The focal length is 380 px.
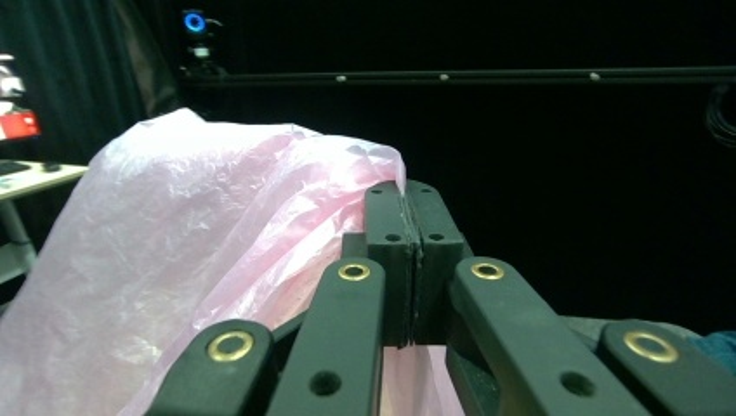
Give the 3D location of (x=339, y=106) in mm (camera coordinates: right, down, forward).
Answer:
(-105, -370, 1367)

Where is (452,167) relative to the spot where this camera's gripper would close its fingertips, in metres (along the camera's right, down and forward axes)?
(0.288, -0.154, 1.225)

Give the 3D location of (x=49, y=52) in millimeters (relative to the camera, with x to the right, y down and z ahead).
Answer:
(-1461, -714, 1715)

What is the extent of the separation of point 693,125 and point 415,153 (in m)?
0.827

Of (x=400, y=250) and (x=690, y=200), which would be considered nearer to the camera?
(x=400, y=250)

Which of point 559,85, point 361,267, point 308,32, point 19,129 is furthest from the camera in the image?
point 19,129

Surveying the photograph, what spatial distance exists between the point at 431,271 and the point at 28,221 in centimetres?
244.3

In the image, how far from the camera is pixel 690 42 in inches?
41.08

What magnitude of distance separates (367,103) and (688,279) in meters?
1.248

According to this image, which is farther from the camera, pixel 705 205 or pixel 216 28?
pixel 216 28

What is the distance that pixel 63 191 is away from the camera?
2040mm

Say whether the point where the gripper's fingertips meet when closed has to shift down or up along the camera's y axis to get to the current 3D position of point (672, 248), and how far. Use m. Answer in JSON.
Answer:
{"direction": "down", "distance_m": 0.126}

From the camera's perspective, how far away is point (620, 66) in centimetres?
110.6

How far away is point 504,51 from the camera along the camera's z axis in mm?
1176

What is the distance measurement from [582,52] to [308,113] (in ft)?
3.030

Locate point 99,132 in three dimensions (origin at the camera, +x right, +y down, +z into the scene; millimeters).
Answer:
(-1593, -451, 2217)

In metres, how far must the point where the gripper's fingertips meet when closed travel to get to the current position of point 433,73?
1.202

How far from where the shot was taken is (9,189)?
4.431 ft

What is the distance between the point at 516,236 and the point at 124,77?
2066mm

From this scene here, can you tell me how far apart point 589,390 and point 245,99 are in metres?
1.582

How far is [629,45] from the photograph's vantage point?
1.082 metres

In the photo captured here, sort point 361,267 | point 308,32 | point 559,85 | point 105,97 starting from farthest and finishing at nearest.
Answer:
1. point 105,97
2. point 308,32
3. point 559,85
4. point 361,267

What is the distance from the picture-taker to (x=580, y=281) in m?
1.360

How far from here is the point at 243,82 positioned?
1441 mm

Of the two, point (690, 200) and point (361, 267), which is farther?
point (690, 200)

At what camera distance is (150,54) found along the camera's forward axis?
4.968 feet

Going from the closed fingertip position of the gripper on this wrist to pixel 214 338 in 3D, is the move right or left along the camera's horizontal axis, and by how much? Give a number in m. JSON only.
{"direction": "left", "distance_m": 0.034}
